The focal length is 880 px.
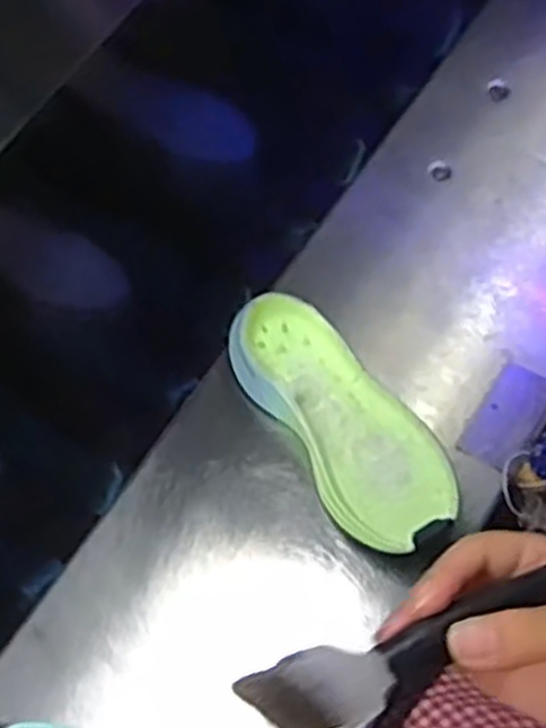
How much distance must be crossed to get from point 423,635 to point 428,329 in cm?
43.2

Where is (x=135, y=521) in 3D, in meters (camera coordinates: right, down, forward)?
(-0.100, 0.116, 0.637)

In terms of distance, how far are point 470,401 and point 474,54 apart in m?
0.382

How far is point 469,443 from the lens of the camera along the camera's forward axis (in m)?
0.649

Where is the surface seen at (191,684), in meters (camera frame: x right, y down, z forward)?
(-0.055, 0.217, 0.574)

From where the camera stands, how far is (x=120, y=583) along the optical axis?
2.002ft

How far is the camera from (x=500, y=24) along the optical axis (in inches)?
35.12

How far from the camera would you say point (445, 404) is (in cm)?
66.6

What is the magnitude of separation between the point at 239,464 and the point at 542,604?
361 mm

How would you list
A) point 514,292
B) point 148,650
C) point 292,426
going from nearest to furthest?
point 148,650 < point 292,426 < point 514,292

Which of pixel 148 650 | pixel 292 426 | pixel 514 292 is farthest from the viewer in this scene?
pixel 514 292

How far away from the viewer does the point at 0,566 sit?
0.677m

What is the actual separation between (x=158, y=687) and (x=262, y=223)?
453 millimetres

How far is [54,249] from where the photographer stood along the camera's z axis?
784 millimetres

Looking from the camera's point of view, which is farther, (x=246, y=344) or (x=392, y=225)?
(x=392, y=225)

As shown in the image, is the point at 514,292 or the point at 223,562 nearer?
the point at 223,562

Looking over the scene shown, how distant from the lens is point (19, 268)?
2.585 ft

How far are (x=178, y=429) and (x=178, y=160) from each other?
0.302m

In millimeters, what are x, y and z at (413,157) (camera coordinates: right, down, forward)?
(125, -180, 813)

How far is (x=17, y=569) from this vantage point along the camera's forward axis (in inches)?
26.61

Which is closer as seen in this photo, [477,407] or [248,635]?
[248,635]

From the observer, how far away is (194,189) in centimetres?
85.0

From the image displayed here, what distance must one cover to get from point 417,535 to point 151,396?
0.297 metres
